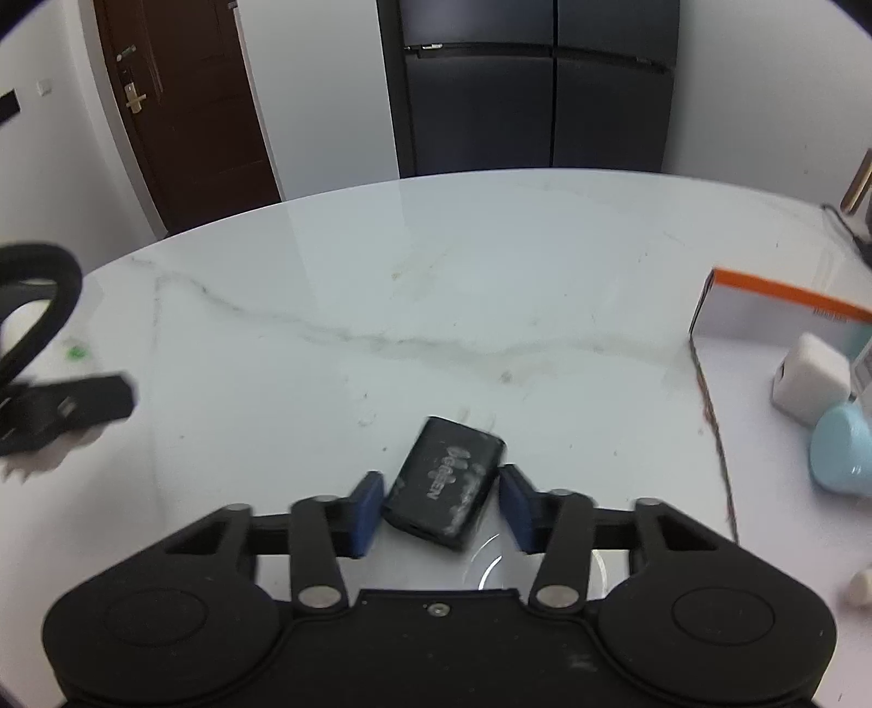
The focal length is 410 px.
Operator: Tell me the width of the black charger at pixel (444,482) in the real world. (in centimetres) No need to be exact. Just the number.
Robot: 3
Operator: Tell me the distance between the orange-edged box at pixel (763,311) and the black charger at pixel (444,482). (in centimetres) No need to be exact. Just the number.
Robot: 22
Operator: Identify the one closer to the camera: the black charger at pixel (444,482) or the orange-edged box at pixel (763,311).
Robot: black charger
